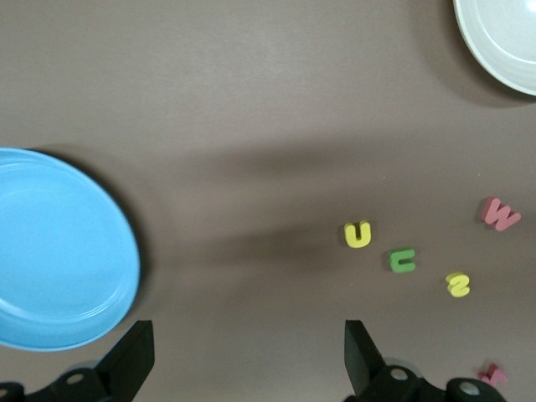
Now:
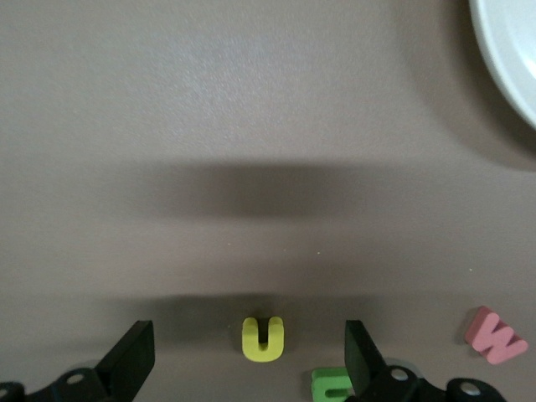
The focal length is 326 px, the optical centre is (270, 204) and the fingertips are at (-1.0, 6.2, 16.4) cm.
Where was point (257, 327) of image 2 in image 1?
[354, 227]
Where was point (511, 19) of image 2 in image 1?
[482, 19]
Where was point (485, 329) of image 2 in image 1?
[492, 210]
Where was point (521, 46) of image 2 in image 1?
[491, 35]
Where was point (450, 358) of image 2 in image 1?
[472, 233]
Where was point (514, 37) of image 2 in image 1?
[485, 29]
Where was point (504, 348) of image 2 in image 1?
[506, 220]
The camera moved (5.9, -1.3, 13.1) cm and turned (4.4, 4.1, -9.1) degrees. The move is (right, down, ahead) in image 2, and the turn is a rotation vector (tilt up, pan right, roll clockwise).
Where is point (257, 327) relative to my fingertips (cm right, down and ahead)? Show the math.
Match in image 1: (354, 227)
Lens distortion: small
With the camera's turn undone = (354, 227) rotated by (-4.4, -4.1, 9.1) degrees = (324, 263)
Parallax in x = 324 - 257 = 67 px
Pixels from centre = 324 - 270 = 54 px
Depth = (focal length · move right - pixels from centre · move ahead) / parallax = (326 · 5.9 - 54 · 13.1) / 67 = (1923.4 - 707.4) / 67 = 1216 / 67 = 18.1 cm
Right of the camera = (x - centre x) · depth / focal length = (257 - 270) · 18.1 / 326 = -0.7 cm
Down from the camera = (y - centre y) · depth / focal length = (327 - 204) · 18.1 / 326 = 6.8 cm
Offset = (right, down, depth) - fingertips = (-0.7, 6.8, 18.1) - (-1.0, 6.2, 16.4) = (0.3, 0.6, 1.7) cm
If I closed now, would that point be between the fingertips? no
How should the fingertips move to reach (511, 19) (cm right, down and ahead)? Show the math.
Match in image 1: (482, 19)
Lens distortion: small
With the camera's turn undone = (482, 19) rotated by (-4.4, -4.1, 9.1) degrees = (466, 89)
Parallax in y = 89 - 19 = 70 px
Pixels from centre = 89 - 204 = -115 px
Depth = (focal length · move down - pixels from centre · move ahead) / parallax = (326 · (-1.3) - (-115) · 13.1) / 70 = (-423.8 - (-1506.5)) / 70 = 1082.7 / 70 = 15.5 cm
Right of the camera = (x - centre x) · depth / focal length = (511 - 270) · 15.5 / 326 = 11.5 cm
Down from the camera = (y - centre y) · depth / focal length = (19 - 204) · 15.5 / 326 = -8.8 cm
Offset = (right, down, depth) - fingertips = (11.5, -8.8, 15.5) - (-1.0, 6.2, 16.4) = (12.5, -15.0, -0.9) cm
If I closed now, would that point be between the fingertips? no
